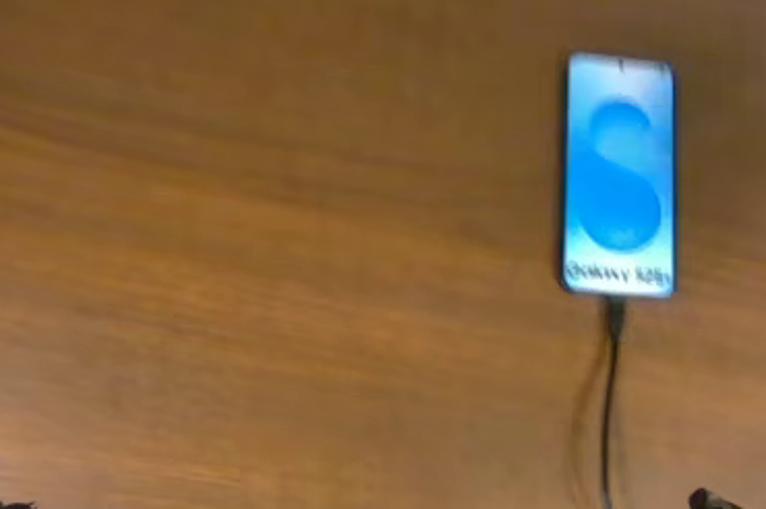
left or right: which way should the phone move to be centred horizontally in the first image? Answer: Left
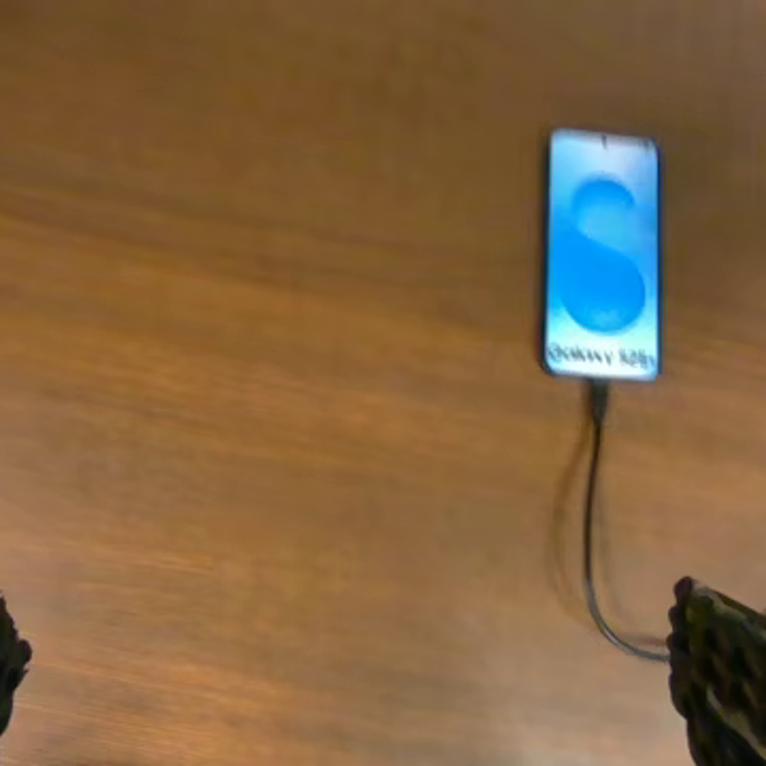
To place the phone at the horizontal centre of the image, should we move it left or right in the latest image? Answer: Left
